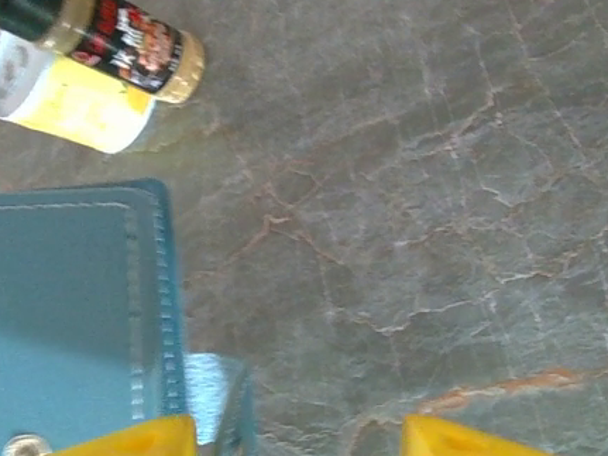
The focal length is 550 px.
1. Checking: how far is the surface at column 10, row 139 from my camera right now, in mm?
425 mm
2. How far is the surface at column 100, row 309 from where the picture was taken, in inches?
4.2 in
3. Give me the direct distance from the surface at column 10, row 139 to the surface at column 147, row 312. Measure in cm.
38.3 cm
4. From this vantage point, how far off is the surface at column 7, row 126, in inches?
17.0 in
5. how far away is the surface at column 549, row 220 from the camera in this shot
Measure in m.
0.173 m
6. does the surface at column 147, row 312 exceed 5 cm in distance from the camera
Yes
